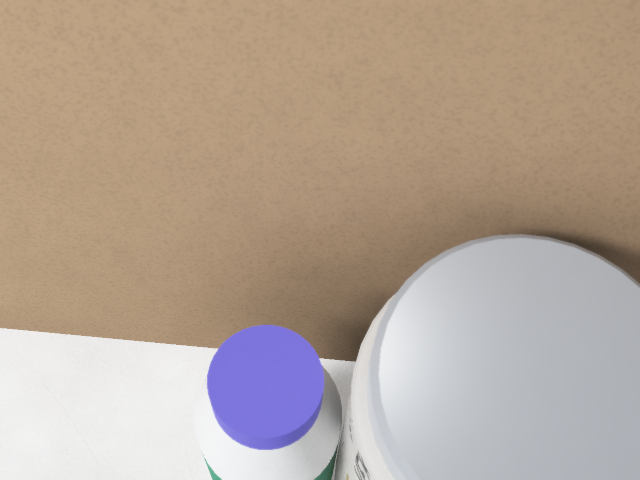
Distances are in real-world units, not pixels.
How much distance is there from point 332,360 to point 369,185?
0.136 metres

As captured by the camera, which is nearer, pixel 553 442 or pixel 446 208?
pixel 553 442

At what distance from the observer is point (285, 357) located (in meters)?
0.241

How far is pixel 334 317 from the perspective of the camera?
1.021ft

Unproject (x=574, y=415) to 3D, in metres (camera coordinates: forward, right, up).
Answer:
(0.212, 0.058, -0.040)

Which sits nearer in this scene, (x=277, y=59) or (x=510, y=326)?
(x=277, y=59)

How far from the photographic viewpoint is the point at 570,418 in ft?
0.693

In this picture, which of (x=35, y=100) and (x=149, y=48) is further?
(x=35, y=100)

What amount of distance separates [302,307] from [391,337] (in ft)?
0.295

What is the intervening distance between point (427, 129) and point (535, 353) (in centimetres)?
5.9

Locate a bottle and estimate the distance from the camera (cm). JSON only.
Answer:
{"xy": [268, 409], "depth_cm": 23.5}

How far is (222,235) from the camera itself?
262 millimetres

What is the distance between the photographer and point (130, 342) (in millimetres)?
352

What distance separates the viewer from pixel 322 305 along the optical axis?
30.3 cm

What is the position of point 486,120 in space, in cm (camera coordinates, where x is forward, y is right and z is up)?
(19.9, 3.6, 2.6)

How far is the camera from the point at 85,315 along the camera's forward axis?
0.332 meters

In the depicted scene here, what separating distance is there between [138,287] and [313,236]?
75mm

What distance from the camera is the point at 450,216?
0.239 meters
